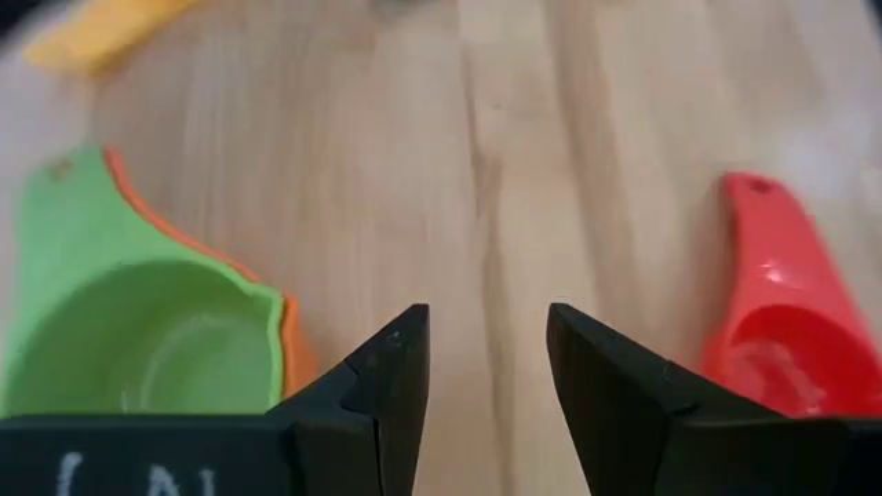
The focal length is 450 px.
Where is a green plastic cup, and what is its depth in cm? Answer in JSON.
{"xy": [142, 336], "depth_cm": 16.9}
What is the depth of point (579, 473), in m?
0.174
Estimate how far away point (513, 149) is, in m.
0.220
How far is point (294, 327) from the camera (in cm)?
14.1
